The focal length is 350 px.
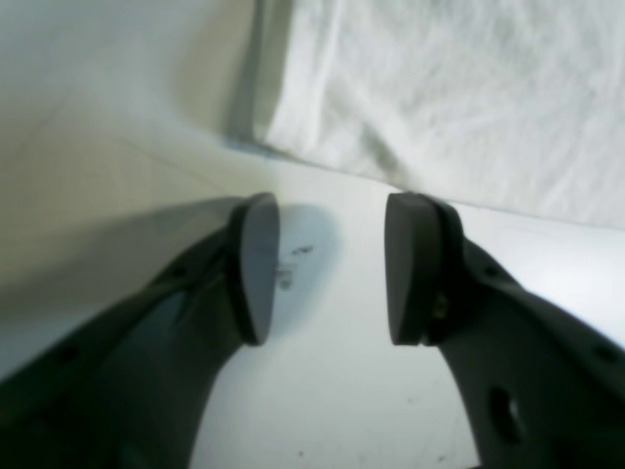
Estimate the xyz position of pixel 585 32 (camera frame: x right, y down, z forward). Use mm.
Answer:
(135, -100, 164)

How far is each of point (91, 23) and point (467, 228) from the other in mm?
146

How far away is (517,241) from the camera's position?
160mm

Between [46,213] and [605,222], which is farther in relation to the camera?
[605,222]

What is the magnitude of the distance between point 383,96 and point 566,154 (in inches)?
4.21

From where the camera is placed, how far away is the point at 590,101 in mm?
169

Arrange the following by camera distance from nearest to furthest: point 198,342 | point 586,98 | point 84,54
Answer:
1. point 198,342
2. point 84,54
3. point 586,98

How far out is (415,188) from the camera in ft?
0.447

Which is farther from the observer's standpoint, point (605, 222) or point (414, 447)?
point (605, 222)

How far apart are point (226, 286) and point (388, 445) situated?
0.105 meters

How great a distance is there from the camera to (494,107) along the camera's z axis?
14.8 centimetres

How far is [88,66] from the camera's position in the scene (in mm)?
99

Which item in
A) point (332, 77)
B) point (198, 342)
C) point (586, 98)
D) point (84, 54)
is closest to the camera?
point (198, 342)

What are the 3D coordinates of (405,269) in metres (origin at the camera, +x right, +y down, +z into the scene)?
(0.023, 0.008, 0.084)

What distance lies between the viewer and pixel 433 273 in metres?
0.079

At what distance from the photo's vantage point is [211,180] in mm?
111

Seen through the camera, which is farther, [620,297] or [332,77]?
[620,297]

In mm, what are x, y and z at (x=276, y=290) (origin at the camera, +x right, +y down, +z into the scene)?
(-12, 19, 121)

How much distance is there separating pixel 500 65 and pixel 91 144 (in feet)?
0.512

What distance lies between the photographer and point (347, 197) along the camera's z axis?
127mm

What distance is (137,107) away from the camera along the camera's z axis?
10.4 cm

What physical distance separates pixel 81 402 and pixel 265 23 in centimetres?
11.0

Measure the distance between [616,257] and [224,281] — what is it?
22.1 centimetres
